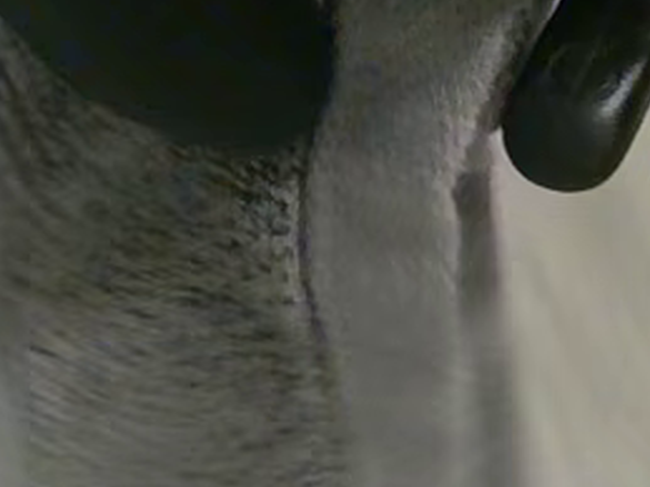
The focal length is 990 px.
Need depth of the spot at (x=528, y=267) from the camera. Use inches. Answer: 24
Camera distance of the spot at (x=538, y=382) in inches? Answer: 25
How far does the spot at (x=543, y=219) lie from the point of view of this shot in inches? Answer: 24
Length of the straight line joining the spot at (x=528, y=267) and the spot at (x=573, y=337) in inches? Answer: 2
